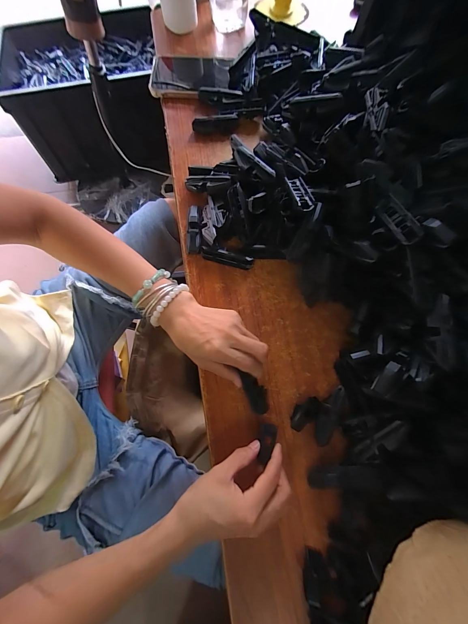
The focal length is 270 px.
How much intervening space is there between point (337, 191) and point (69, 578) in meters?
0.505

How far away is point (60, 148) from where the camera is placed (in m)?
0.974

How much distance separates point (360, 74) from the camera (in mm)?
351

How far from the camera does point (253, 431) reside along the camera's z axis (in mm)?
322

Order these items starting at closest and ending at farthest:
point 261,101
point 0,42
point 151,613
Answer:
point 261,101
point 151,613
point 0,42

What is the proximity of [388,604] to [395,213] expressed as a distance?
0.369m

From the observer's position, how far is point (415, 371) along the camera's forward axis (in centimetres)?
25.8

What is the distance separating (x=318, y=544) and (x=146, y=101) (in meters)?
1.106

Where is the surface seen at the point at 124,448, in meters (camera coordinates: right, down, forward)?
(-0.166, 0.206, 0.412)

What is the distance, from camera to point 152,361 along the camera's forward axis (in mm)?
632

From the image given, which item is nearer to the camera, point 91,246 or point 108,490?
point 91,246

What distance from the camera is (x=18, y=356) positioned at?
0.824ft

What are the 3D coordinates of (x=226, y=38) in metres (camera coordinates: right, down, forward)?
(-0.013, -0.503, 0.503)

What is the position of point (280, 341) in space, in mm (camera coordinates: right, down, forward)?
(62, 39, 362)

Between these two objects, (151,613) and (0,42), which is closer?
(151,613)

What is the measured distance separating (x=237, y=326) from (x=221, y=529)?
0.639ft

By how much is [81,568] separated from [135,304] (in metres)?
0.272

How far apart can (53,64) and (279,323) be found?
3.941 feet

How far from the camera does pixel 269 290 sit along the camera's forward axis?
14.99 inches

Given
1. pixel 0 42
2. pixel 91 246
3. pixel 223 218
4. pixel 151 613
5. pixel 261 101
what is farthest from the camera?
pixel 0 42

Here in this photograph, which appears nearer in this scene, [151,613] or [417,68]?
[417,68]

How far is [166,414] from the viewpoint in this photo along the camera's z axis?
2.061 ft

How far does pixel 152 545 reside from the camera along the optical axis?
0.844 ft
